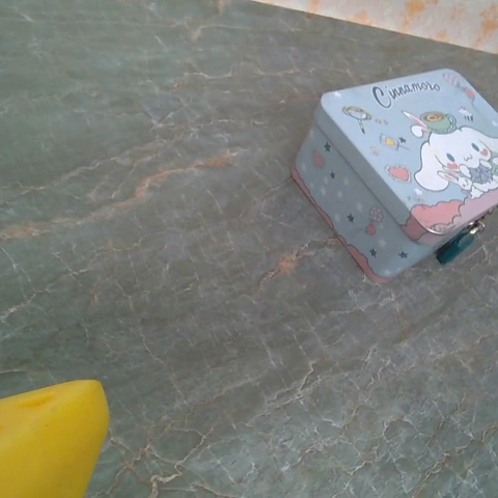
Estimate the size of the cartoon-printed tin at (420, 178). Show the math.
Actual size ≈ 14.9 cm
Edges: (341, 90), (471, 236)
Apparent size = √((471 − 341)² + (236 − 90)²) = 195 px
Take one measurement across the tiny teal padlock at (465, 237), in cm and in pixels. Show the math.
Actual size ≈ 4.6 cm
Edges: (438, 260), (482, 225)
Apparent size = √((482 − 438)² + (260 − 225)²) = 56 px
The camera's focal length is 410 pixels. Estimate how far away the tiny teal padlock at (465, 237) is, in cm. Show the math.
Distance from the camera = focal length × actual size ÷ apparent size = 410 × 4.6 ÷ 56 = 33.7 cm
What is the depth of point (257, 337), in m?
0.255
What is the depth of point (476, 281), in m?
0.348
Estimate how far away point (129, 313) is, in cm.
23.6
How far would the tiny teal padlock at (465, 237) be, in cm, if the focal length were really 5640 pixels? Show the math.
Distance from the camera = focal length × actual size ÷ apparent size = 5640 × 4.6 ÷ 56 = 463.3 cm
